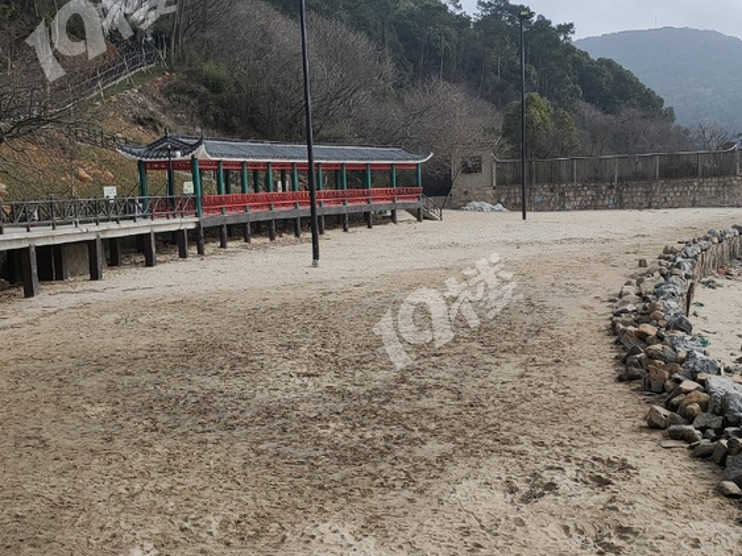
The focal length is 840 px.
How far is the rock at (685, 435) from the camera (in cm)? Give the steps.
Edge pixels: (666, 428), (700, 438)
Physical span ≈ 27.0 cm
Apparent span = √((700 - 666)² + (438 - 428)²) = 35 px
Distance from the camera = focal length · physical span / apparent span = 840 · 27.0 / 35 = 648.0 cm
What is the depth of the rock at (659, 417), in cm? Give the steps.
Edge pixels: (648, 409), (676, 423)
Physical span ≈ 25.0 cm
Apparent span = √((676 - 648)² + (423 - 409)²) = 31 px
Distance from the camera = focal length · physical span / apparent span = 840 · 25.0 / 31 = 677.4 cm
